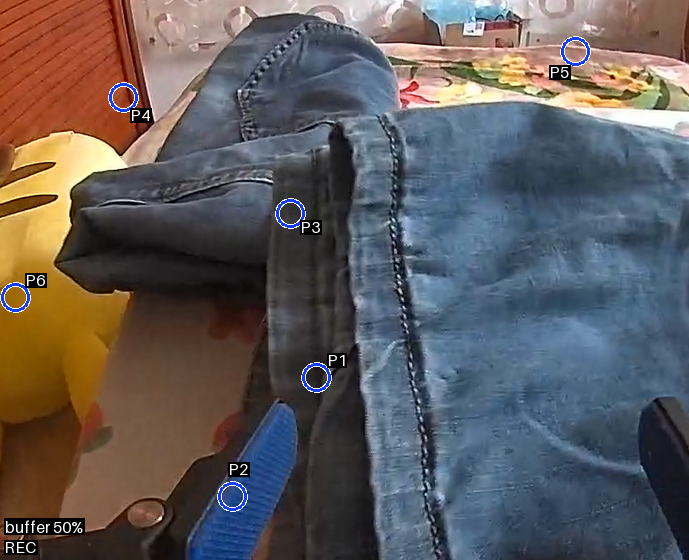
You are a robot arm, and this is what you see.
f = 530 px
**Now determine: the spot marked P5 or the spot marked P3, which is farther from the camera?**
The spot marked P5 is deeper.

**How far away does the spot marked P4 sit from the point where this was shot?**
Approximately 44.8 in.

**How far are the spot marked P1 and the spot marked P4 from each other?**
Looks like 47.2 in.

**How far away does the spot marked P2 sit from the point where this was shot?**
It's about 3.4 in away.

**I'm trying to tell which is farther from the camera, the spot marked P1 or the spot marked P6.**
Farther: the spot marked P6

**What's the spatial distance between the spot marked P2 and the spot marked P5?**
They're about 64.7 in apart.

